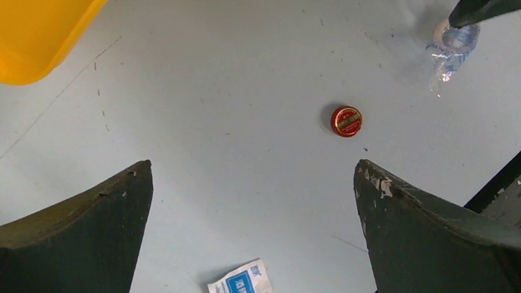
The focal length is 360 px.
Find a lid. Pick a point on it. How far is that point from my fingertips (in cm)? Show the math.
Where the fingertips would meet: pixel (252, 169), depth ≈ 14.9 cm
Lid: pixel (347, 121), depth ≈ 29.6 cm
Forward = object depth - fingertip depth = 29.6 - 14.9 = 14.7 cm
Right of the fingertips ≈ 7.7 cm
Down from the fingertips ≈ -2.0 cm
Total distance = √(forward² + right² + down²) = √(14.7² + 7.7² + (-2.0)²) = 16.7 cm
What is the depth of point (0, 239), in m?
0.07
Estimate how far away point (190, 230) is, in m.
0.29
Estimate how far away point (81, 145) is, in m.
0.27
